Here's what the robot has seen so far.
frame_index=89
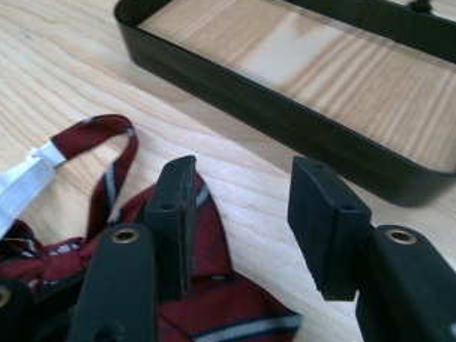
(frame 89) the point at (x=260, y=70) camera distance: 18.5 cm
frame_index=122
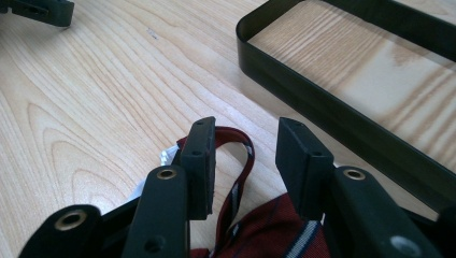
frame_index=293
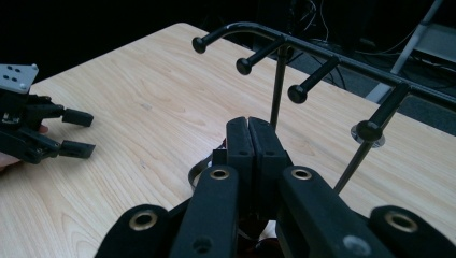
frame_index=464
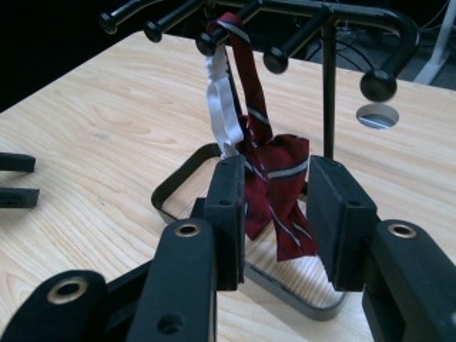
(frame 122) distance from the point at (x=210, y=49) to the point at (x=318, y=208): 14.9 cm
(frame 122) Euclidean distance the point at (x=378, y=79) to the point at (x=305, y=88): 5.8 cm
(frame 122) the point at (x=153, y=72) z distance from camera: 18.0 cm
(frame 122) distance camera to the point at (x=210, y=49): 18.8 cm
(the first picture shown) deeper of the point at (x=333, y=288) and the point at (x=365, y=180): the point at (x=365, y=180)
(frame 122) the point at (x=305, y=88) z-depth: 13.2 cm
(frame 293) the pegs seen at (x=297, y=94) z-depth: 13.9 cm
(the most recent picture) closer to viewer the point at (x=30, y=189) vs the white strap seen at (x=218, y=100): the white strap seen at (x=218, y=100)
